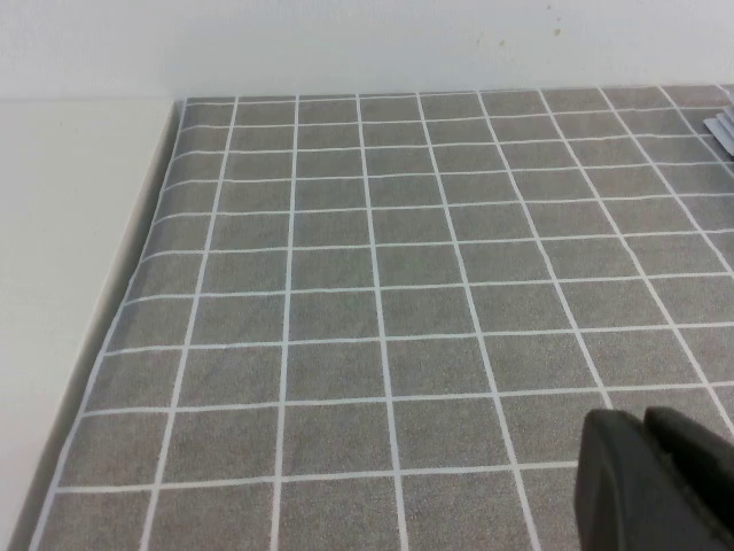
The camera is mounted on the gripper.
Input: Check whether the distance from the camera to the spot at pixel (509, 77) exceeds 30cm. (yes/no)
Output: Yes.
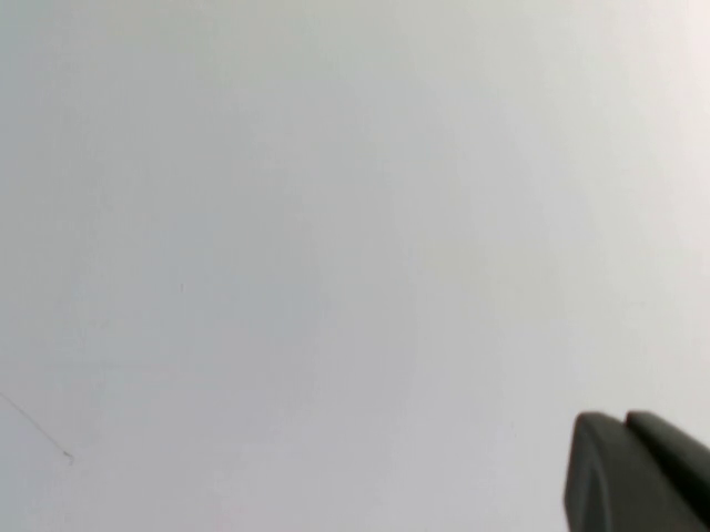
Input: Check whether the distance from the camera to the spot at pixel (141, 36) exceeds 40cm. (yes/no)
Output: Yes.
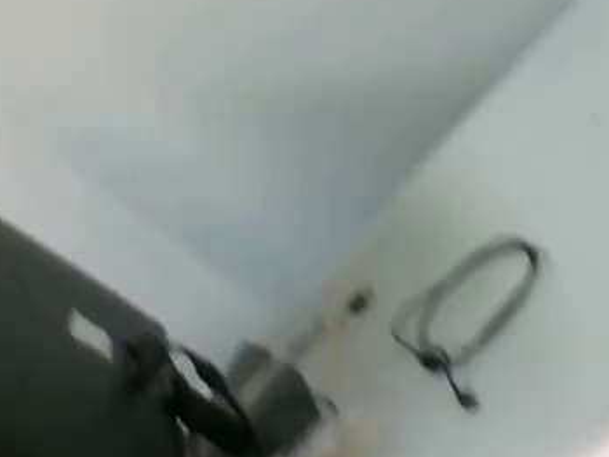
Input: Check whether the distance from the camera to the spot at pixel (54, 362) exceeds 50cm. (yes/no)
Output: Yes.
